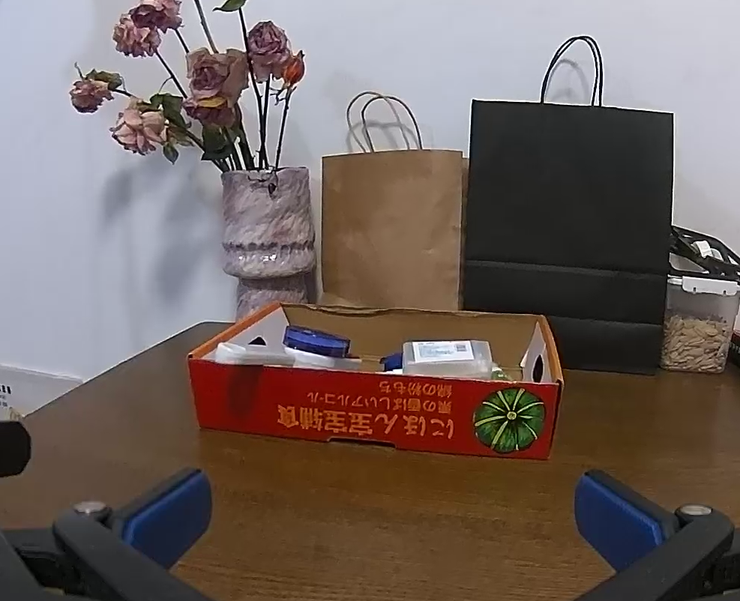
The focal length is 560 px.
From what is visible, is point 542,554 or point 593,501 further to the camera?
point 542,554

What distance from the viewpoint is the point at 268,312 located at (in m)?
0.66

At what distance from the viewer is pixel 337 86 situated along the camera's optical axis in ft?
2.57

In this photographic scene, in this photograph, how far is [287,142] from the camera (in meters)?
0.82

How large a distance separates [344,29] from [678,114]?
0.49m

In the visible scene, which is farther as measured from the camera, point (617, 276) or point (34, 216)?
point (34, 216)

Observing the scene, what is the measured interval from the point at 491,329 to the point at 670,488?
0.999 feet

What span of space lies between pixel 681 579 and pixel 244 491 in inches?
14.79

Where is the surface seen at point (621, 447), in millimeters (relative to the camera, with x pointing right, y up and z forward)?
(224, -129, 449)

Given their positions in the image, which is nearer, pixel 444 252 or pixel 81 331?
pixel 444 252

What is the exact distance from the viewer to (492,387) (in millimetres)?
427

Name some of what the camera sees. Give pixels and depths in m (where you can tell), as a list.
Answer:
- blue-lidded container (317, 339): 0.527 m
- clear labelled tub (444, 357)
- red cardboard box (379, 417): 0.456 m
- seed jar (698, 327): 0.614 m

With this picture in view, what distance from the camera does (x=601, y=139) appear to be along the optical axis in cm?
60.2

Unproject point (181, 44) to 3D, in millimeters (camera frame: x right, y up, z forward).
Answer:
(-316, 432, 828)

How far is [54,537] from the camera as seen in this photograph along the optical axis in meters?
0.08

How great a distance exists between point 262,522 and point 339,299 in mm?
456

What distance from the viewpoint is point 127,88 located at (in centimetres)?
87.5

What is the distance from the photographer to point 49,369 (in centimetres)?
106.9
